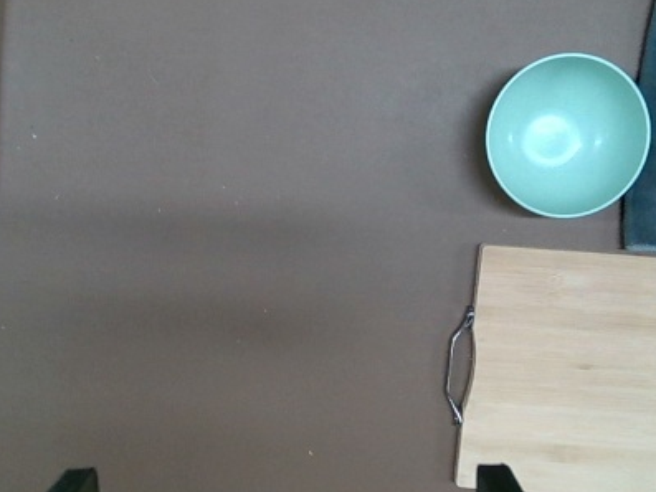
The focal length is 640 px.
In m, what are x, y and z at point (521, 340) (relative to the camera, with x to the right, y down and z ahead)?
(0.178, 0.088, 0.588)

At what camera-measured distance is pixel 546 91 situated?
54.6cm

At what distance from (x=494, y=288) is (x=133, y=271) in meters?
0.339

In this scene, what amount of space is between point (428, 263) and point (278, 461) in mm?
246

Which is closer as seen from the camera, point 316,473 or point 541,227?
point 541,227

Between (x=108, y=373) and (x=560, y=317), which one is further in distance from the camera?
(x=108, y=373)

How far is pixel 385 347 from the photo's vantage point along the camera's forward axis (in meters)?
0.609

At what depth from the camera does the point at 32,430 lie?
0.641 m

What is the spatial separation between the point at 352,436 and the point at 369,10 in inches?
15.72

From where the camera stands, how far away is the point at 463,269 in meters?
0.594

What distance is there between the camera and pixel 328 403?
620 mm

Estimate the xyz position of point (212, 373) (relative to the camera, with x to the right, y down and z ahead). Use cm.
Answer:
(-11.2, 12.4, 62.2)

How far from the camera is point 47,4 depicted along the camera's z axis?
0.577m

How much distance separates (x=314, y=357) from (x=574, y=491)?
10.97 inches

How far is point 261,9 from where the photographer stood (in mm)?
568

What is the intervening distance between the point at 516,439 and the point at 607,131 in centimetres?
29.5

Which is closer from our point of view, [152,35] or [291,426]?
[152,35]

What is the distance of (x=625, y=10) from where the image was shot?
1.810 feet

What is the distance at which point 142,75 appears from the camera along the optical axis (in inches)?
22.92

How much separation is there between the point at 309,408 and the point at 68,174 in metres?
0.320

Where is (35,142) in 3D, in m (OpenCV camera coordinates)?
(-0.274, -0.097, 0.597)
